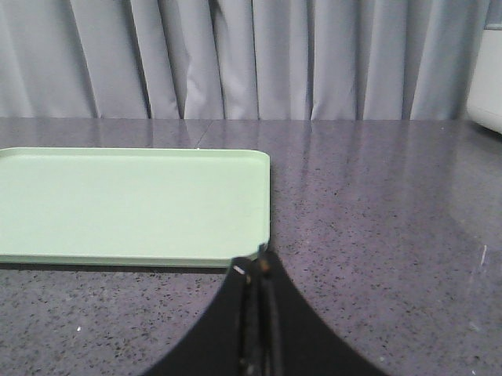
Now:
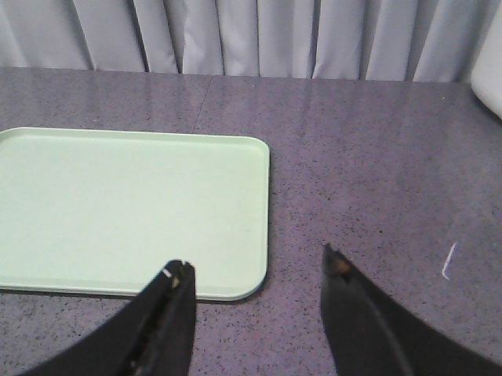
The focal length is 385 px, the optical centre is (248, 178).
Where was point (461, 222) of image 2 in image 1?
[483, 207]
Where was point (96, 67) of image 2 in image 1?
[101, 115]
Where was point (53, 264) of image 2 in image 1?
[28, 243]
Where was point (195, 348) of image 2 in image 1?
[185, 311]
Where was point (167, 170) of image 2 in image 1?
[163, 176]
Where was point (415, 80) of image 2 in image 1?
[412, 118]
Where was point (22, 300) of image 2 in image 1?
out of view
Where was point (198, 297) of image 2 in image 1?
[193, 265]
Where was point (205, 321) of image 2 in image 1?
[198, 288]
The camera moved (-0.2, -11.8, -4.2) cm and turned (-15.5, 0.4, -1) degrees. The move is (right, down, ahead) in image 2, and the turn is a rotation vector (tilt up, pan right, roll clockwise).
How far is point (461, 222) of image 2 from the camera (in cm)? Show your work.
In image 1: (483, 207)
Lens distortion: small
With the camera's turn undone = (483, 207) rotated by (15.5, -0.4, 1) degrees = (483, 106)
Parallax in y = 106 - 222 = -116 px
Pixels from centre = 106 - 178 = -72 px
Depth = (focal length * move down - pixels from centre * move ahead) / parallax = (385 * (-11.8) - (-72) * (-4.2)) / (-116) = (-4543 - 302.4) / (-116) = -4845.4 / (-116) = 41.8 cm
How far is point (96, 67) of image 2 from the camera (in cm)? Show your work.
In image 1: (101, 115)
Lens distortion: small
With the camera's turn undone = (101, 115) rotated by (15.5, -0.4, 1) degrees = (87, -3)
Parallax in y = -3 - 67 = -70 px
Pixels from centre = -3 - 178 = -181 px
Depth = (focal length * move down - pixels from centre * move ahead) / parallax = (385 * (-11.8) - (-181) * (-4.2)) / (-70) = (-4543 - 760.2) / (-70) = -5303.2 / (-70) = 75.8 cm
